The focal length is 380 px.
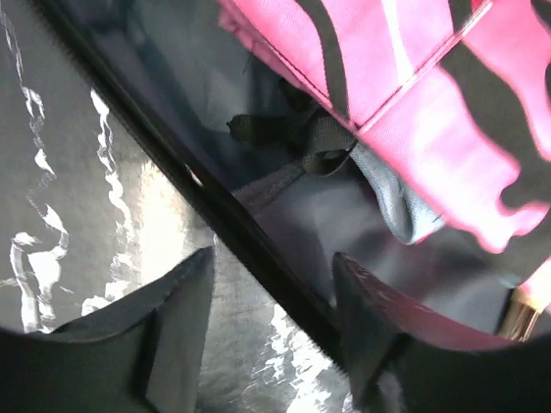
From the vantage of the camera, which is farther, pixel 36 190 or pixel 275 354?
pixel 275 354

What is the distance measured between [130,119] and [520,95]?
193mm

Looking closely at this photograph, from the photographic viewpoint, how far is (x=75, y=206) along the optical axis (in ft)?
0.738

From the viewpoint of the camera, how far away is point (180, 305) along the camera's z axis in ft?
0.308

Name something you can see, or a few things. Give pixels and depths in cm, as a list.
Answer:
- pink cloth (475, 89): 14.3 cm

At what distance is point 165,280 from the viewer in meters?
0.107

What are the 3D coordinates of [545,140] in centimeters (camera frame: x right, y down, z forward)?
(11.0, -2.7, 15.3)

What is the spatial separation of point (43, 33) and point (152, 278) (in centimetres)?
15.0

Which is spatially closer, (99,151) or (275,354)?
(99,151)

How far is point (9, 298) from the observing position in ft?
0.750

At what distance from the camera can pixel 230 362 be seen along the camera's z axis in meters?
0.257

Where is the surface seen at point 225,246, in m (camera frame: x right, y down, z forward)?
(-0.031, 0.025, 0.243)

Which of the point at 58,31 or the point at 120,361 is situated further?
the point at 58,31

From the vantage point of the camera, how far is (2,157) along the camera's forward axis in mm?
215

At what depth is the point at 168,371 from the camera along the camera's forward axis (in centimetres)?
8.4

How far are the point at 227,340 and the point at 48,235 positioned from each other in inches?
5.07

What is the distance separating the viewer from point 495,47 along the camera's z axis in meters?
0.141

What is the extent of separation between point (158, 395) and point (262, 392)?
209mm
